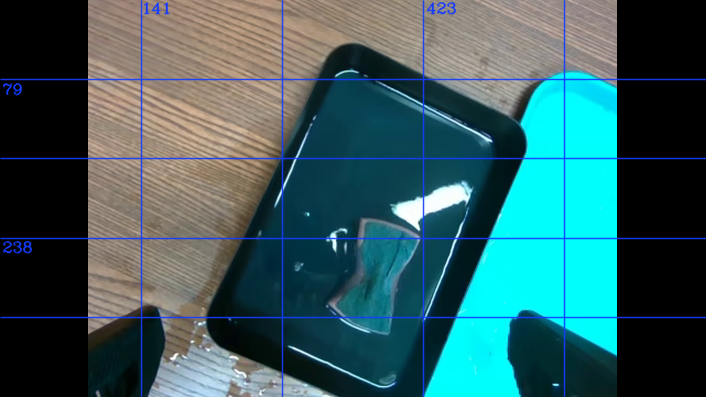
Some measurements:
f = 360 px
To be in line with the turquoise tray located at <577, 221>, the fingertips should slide 23.3 centimetres to the right.
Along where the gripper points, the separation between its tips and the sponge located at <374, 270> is 17.5 centimetres.
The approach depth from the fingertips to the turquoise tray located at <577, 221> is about 22.9 centimetres.
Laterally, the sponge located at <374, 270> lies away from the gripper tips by 3.2 centimetres to the right.
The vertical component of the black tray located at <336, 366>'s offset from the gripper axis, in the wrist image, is 20.1 centimetres down.
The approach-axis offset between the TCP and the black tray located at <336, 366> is 14.9 centimetres.
